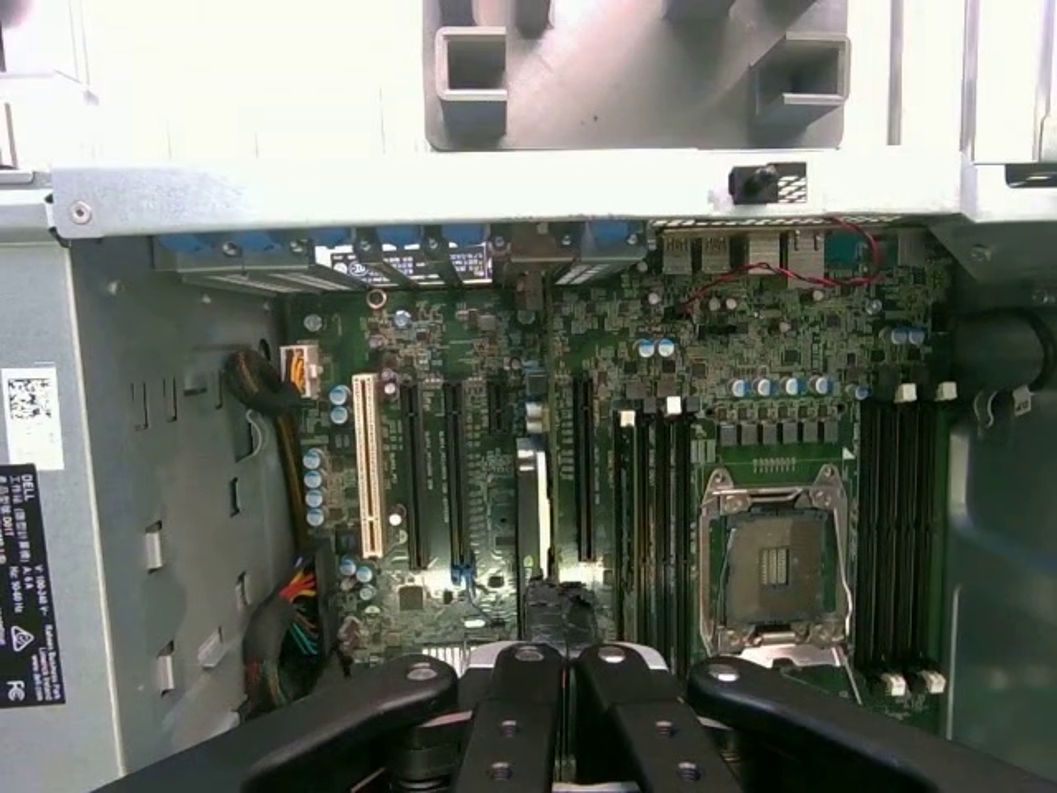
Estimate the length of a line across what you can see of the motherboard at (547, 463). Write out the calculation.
Actual size ≈ 31.6 cm
Opposite edges: (305, 454), (944, 479)
Size in pixels = sqrt((944 - 305)^2 + (479 - 454)^2) = 639 px
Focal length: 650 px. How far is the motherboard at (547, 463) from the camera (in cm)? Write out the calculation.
Depth = focal length * actual size / size in pixels = 650 * 31.6 / 639 = 32.1 cm
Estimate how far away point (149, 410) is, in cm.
19.3
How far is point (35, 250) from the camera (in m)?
0.157
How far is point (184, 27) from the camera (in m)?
0.308
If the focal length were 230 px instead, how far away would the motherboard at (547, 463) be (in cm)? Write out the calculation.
Depth = focal length * actual size / size in pixels = 230 * 31.6 / 639 = 11.4 cm
